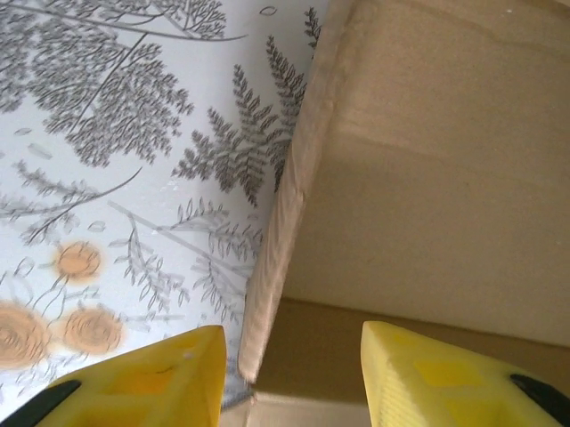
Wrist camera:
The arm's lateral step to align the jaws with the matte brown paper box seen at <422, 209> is 6.4 cm right.
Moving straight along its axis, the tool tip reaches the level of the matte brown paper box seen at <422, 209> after 8.4 cm.
